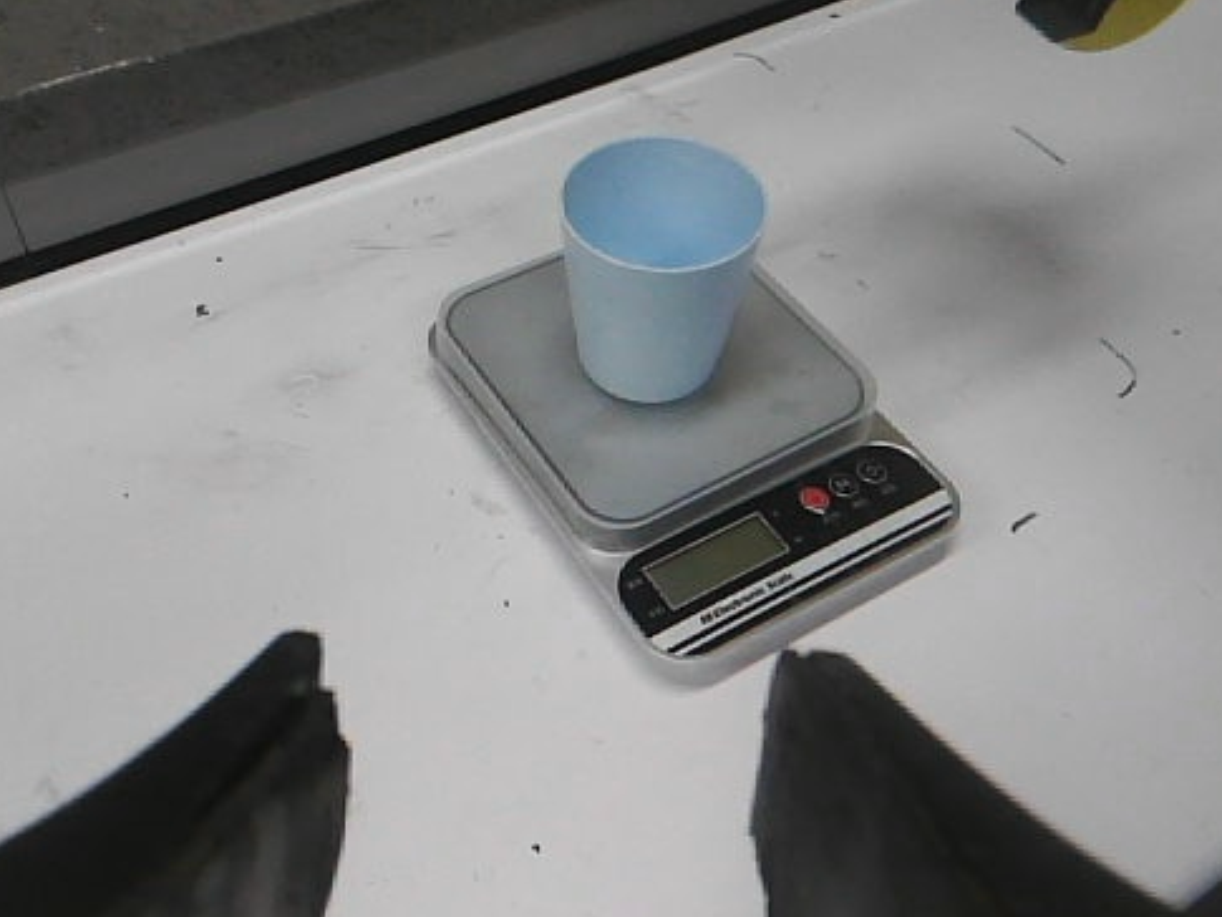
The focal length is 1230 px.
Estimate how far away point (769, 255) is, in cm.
61.1
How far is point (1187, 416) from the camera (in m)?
0.55
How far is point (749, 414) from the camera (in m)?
0.49
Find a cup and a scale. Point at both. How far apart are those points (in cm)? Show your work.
Cup: pixel (663, 215), depth: about 48.4 cm
Scale: pixel (731, 512), depth: about 47.7 cm
Difference in the image plane: about 11.9 cm
Depth difference = 48.4 - 47.7 = 0.7 cm
Total distance = sqrt(difference in the image plane^2 + depth difference^2) = sqrt(11.9^2 + 0.7^2) = 11.9 cm
